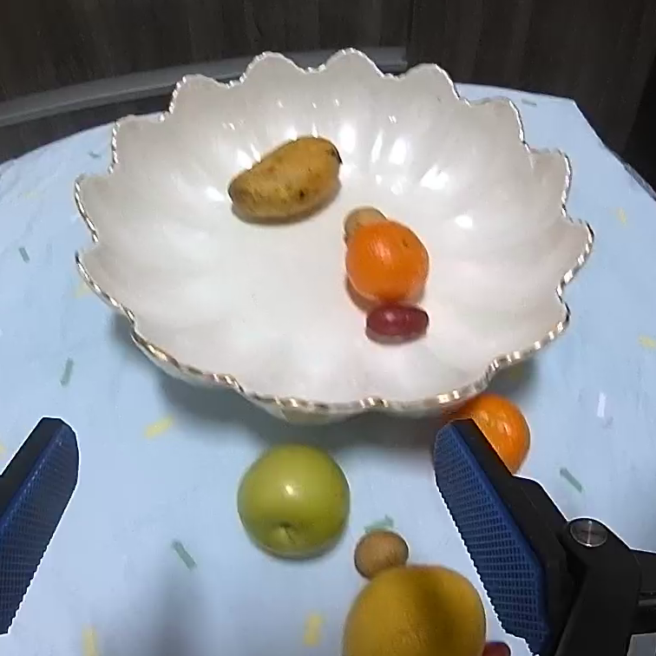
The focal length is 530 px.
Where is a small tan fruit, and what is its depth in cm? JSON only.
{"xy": [293, 180], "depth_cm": 32.1}
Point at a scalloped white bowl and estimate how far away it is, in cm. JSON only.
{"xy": [240, 305], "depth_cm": 30.3}
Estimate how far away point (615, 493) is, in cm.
20.9
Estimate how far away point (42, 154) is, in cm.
42.3
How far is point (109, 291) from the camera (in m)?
0.247
